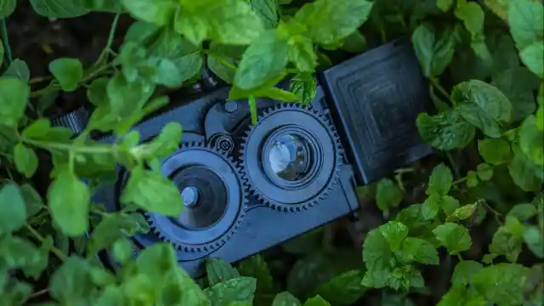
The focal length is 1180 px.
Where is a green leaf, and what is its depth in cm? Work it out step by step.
Location: (69, 202)
Edge pixels: (62, 167), (76, 235)
Size in pixels = √((76 − 62)² + (235 − 167)²) = 69 px
Actual size ≈ 2.4 cm
Distance = focal length × actual size ÷ size in pixels = 1180 × 2.4 ÷ 69 = 41.0 cm
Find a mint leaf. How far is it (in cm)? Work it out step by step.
Location: (152, 193)
Edge pixels: (127, 182), (182, 206)
Size in pixels = √((182 − 127)² + (206 − 182)²) = 60 px
Actual size ≈ 2.1 cm
Distance = focal length × actual size ÷ size in pixels = 1180 × 2.1 ÷ 60 = 41.3 cm
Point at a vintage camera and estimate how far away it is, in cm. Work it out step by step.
Location: (282, 157)
Edge pixels: (134, 239), (425, 91)
Size in pixels = √((425 − 134)² + (239 − 91)²) = 326 px
Actual size ≈ 13.8 cm
Distance = focal length × actual size ÷ size in pixels = 1180 × 13.8 ÷ 326 = 50.0 cm
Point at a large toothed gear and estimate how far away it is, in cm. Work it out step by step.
Location: (202, 199)
Edge pixels: (194, 252), (210, 146)
Size in pixels = √((210 − 194)² + (252 − 146)²) = 107 px
Actual size ≈ 4.4 cm
Distance = focal length × actual size ÷ size in pixels = 1180 × 4.4 ÷ 107 = 48.5 cm
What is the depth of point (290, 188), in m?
0.496
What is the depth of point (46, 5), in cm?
46.3
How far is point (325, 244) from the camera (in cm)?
56.1
